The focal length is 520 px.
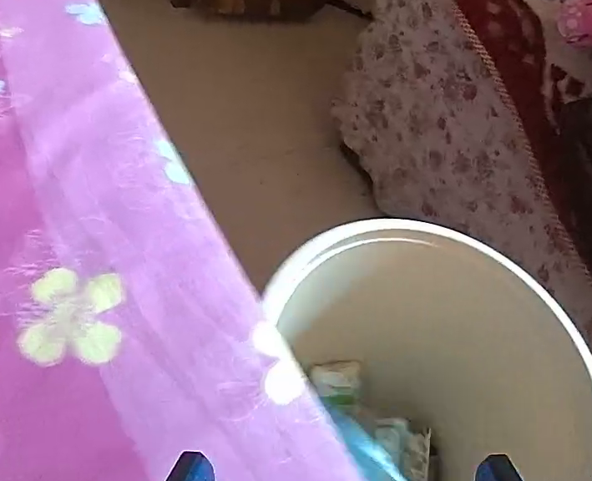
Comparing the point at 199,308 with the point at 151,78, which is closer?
the point at 199,308

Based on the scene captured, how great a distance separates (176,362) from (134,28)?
1.189m

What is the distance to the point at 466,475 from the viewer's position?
1.426 ft

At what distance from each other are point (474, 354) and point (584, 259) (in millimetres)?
206

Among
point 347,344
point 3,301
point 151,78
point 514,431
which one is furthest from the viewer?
point 151,78

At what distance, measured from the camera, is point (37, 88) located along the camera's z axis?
23.3cm

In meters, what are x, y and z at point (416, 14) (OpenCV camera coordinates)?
(0.175, -0.359, 0.735)

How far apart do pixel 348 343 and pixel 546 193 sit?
1.052 feet

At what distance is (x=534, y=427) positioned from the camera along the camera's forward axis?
368 millimetres

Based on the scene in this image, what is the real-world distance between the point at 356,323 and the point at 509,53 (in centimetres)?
39.9

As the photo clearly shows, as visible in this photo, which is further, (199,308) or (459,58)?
(459,58)

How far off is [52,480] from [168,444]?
3.7 centimetres

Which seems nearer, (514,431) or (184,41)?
(514,431)

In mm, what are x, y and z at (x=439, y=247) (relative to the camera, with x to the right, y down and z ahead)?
(107, 4, 376)

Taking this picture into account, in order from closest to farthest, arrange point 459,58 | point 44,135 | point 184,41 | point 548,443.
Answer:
point 44,135 → point 548,443 → point 459,58 → point 184,41

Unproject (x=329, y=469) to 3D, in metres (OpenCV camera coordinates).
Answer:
(0.010, 0.072, 0.151)

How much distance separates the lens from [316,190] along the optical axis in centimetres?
92.1

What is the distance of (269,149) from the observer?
0.963m

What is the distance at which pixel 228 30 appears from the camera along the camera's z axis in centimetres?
124.2

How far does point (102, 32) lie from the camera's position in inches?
11.20

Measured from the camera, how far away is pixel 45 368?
0.145 m

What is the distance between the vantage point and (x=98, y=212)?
0.192 m

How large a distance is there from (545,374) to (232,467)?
0.314 meters
